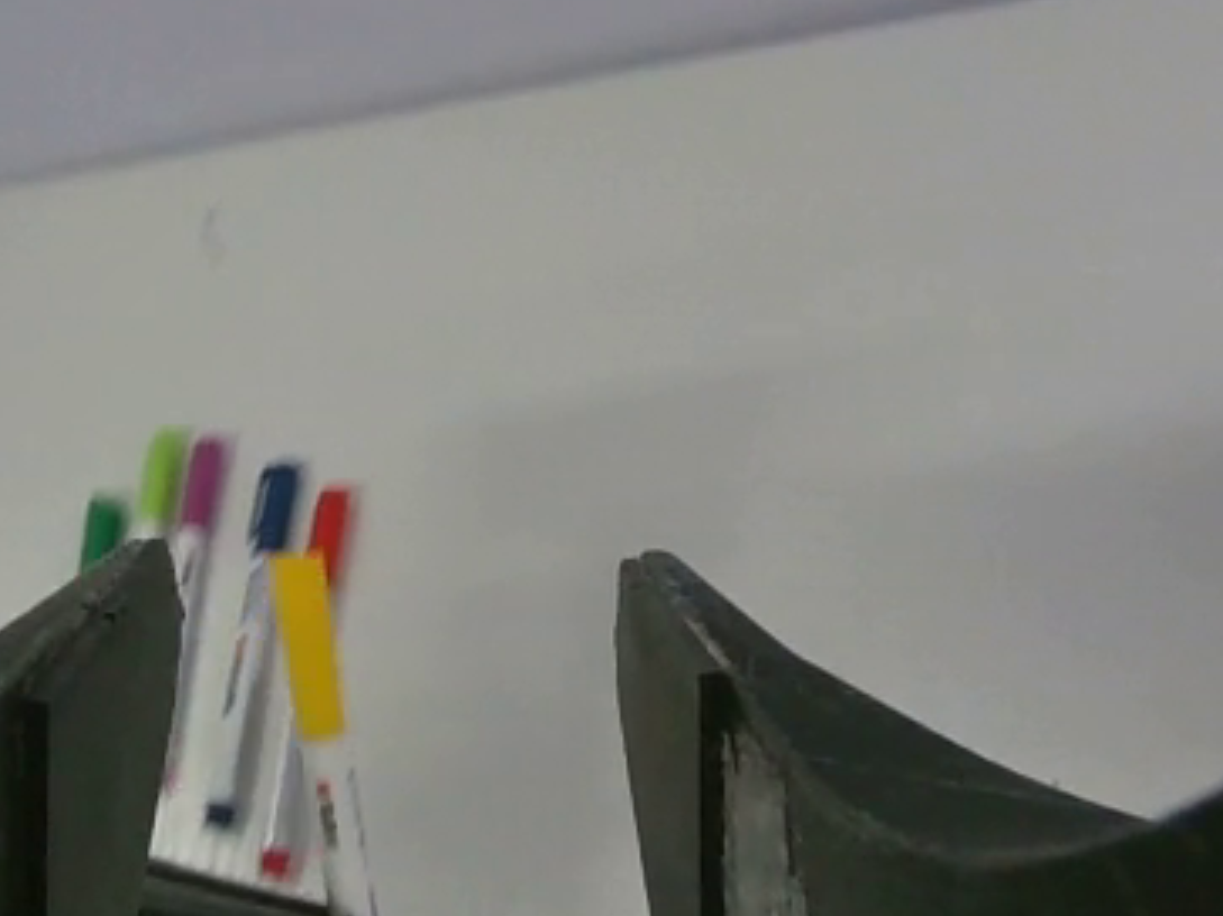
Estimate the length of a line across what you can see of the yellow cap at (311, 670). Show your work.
Physical size: about 4.0 cm
Edge pixels: (295, 555), (321, 738)
Size in the image = sqrt((321 - 295)^2 + (738 - 555)^2) = 185 px
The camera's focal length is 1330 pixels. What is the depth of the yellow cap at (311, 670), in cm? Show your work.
Depth = focal length * physical size / size in the image = 1330 * 4.0 / 185 = 28.8 cm
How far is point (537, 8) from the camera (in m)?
0.555
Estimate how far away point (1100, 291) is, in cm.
45.7
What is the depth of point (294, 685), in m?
0.290
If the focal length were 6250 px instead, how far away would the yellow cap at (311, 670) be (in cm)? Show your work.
Depth = focal length * physical size / size in the image = 6250 * 4.0 / 185 = 135.1 cm
